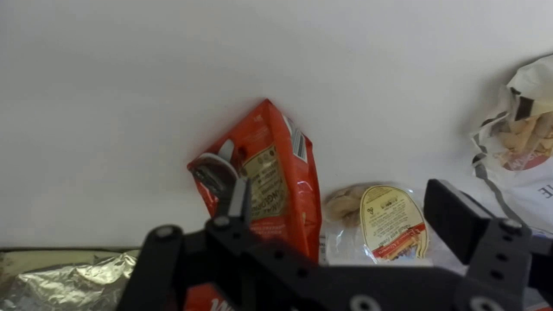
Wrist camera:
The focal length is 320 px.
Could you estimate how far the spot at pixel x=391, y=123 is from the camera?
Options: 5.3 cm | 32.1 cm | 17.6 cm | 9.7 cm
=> 32.1 cm
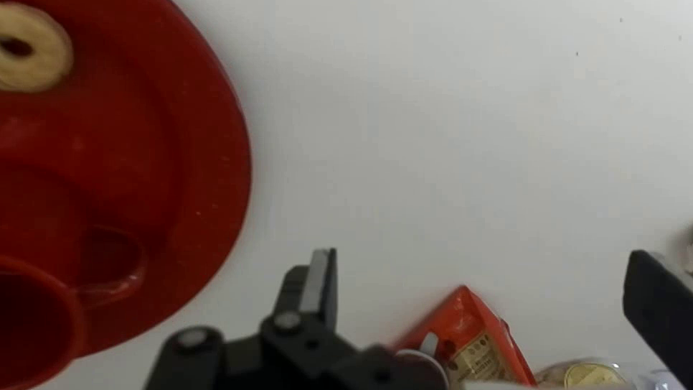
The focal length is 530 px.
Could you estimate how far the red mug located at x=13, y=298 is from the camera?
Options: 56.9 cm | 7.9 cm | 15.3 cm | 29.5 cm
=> 29.5 cm
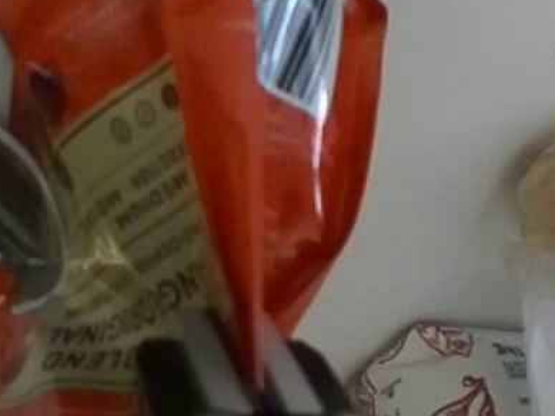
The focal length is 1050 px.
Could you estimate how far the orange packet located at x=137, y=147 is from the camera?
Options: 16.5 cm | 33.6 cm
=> 16.5 cm
